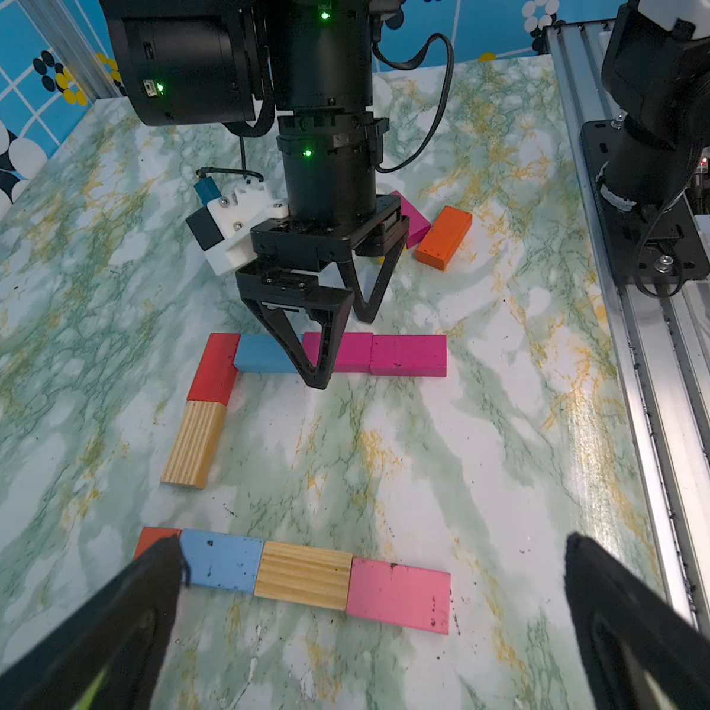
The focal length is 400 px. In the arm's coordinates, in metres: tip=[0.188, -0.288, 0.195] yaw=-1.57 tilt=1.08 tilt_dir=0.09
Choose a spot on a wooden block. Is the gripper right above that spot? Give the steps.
Wooden block: at (305, 575)
Spot straight below the gripper: (412, 596)
Error right in the image: about -0.066 m
Error up in the image: about 0.011 m
Image right, in the arm's axes = (cos(yaw), sin(yaw)) = (cos(-1.57), sin(-1.57)) = (0.001, -1.000)
Image up, in the arm's axes = (-sin(yaw), cos(yaw)) = (1.000, 0.001)
Move = error right * image right + error up * image up = -0.066 * (0.001, -1.000) + 0.011 * (1.000, 0.001) = (0.011, 0.066) m
Goal = tip + move = (0.188, -0.288) + (0.011, 0.066) = (0.199, -0.222) m
Length of the move = sqrt(0.011^2 + 0.066^2) = 0.067 m
Lined up (within 0.02 m)? 0.067 >= 0.02, so no
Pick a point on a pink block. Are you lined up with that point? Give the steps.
Pink block: at (399, 595)
Spot straight below the gripper: (412, 596)
Error right in the image: about -0.007 m
Error up in the image: about 0.001 m
Image right, in the arm's axes = (cos(yaw), sin(yaw)) = (cos(-1.57), sin(-1.57)) = (0.001, -1.000)
Image up, in the arm's axes = (-sin(yaw), cos(yaw)) = (1.000, 0.001)
Move = error right * image right + error up * image up = -0.007 * (0.001, -1.000) + 0.001 * (1.000, 0.001) = (0.001, 0.007) m
Goal = tip + move = (0.188, -0.288) + (0.001, 0.007) = (0.189, -0.281) m
Length of the move = sqrt(0.001^2 + 0.007^2) = 0.007 m
Lined up (within 0.02 m)? 0.007 < 0.02, so yes
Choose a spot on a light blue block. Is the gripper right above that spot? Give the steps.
Light blue block: at (222, 558)
Spot straight below the gripper: (412, 596)
Error right in the image: about -0.122 m
Error up in the image: about 0.021 m
Image right, in the arm's axes = (cos(yaw), sin(yaw)) = (cos(-1.57), sin(-1.57)) = (0.001, -1.000)
Image up, in the arm's axes = (-sin(yaw), cos(yaw)) = (1.000, 0.001)
Move = error right * image right + error up * image up = -0.122 * (0.001, -1.000) + 0.021 * (1.000, 0.001) = (0.021, 0.122) m
Goal = tip + move = (0.188, -0.288) + (0.021, 0.122) = (0.209, -0.166) m
Length of the move = sqrt(0.021^2 + 0.122^2) = 0.124 m
Lined up (within 0.02 m)? 0.124 >= 0.02, so no
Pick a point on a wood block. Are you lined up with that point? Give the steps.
Wood block: at (450, 228)
Spot straight below the gripper: (412, 596)
Error right in the image: about 0.055 m
Error up in the image: about 0.275 m
Image right, in the arm's axes = (cos(yaw), sin(yaw)) = (cos(-1.57), sin(-1.57)) = (0.001, -1.000)
Image up, in the arm's axes = (-sin(yaw), cos(yaw)) = (1.000, 0.001)
Move = error right * image right + error up * image up = 0.055 * (0.001, -1.000) + 0.275 * (1.000, 0.001) = (0.275, -0.055) m
Goal = tip + move = (0.188, -0.288) + (0.275, -0.055) = (0.463, -0.343) m
Length of the move = sqrt(0.275^2 + (-0.055)^2) = 0.280 m
Lined up (within 0.02 m)? 0.280 >= 0.02, so no
